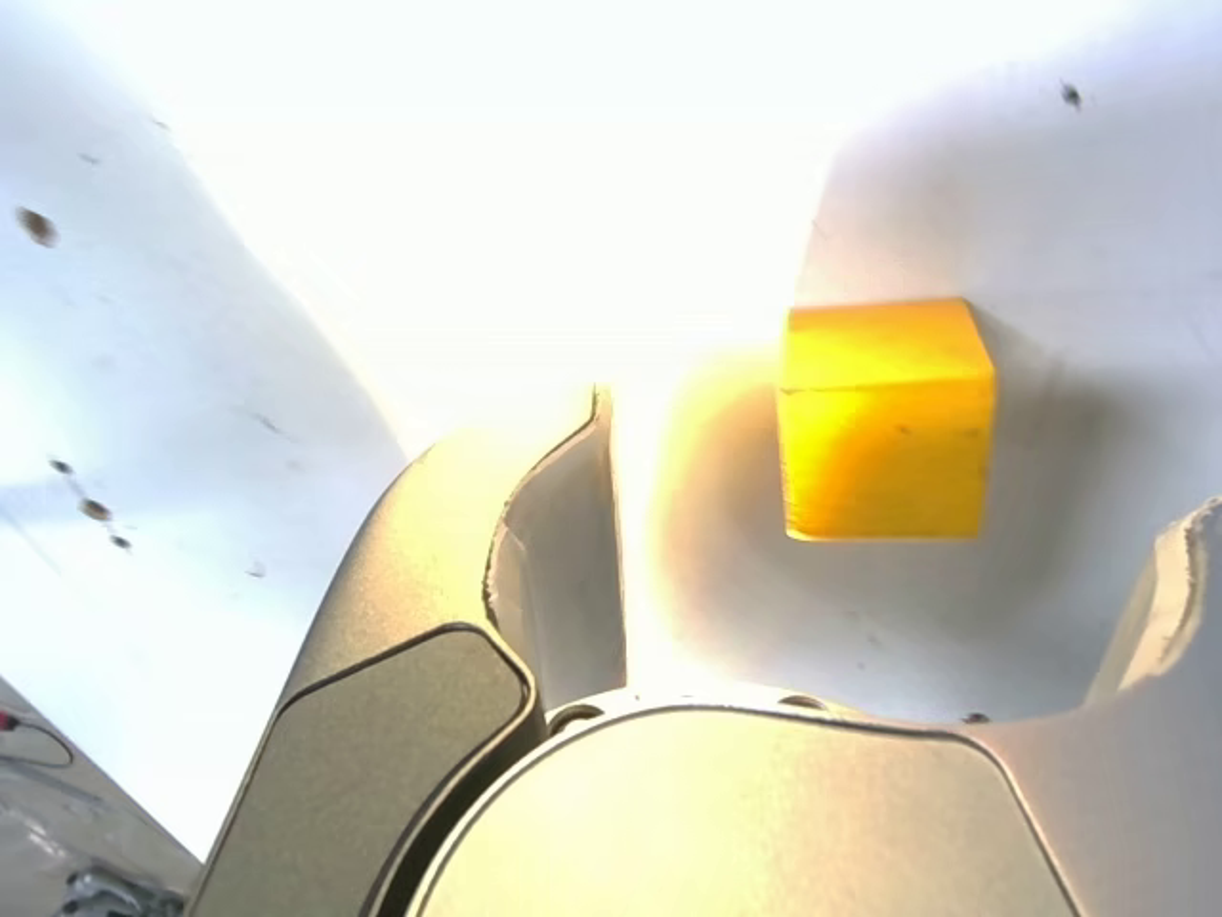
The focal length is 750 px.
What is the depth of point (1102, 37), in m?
0.136
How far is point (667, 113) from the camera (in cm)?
16.1
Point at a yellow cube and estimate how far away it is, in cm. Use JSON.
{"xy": [888, 392], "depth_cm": 14.1}
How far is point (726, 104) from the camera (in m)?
0.157
